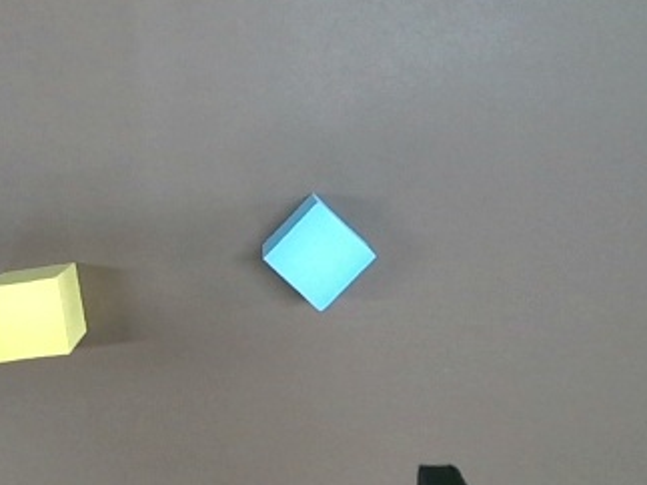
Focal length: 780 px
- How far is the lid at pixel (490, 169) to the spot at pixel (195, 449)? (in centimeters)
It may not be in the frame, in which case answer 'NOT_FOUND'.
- NOT_FOUND
- Give the pixel coordinates of the light blue block. It may not be in the frame, in which case answer 'NOT_FOUND'.
- (315, 255)
- Give me the depth of the spot at pixel (415, 157). (in centimeters)
- 63.0 cm
